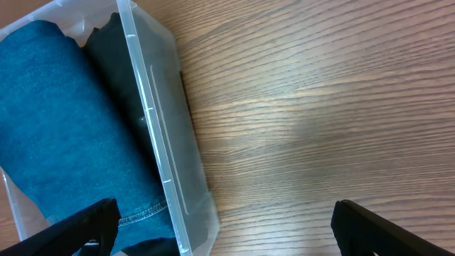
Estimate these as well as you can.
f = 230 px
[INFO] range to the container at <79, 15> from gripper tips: 0.327 metres
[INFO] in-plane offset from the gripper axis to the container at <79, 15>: 0.189 metres left, 0.080 metres up
